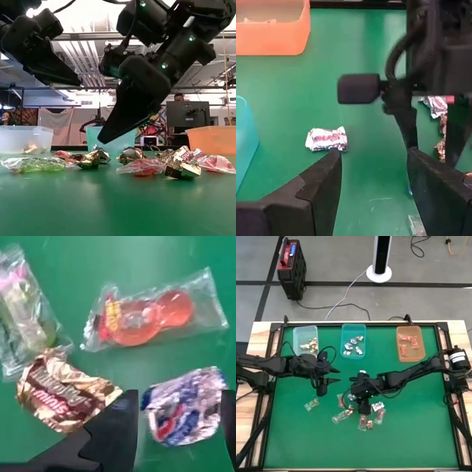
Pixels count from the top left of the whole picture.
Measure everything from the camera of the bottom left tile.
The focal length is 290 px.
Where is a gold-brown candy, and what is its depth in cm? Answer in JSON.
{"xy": [62, 392], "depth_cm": 13.0}
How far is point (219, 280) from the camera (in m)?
0.16
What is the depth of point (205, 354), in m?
0.15
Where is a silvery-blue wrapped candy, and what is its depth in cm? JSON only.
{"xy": [184, 405], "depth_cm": 12.7}
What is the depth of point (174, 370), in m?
0.15
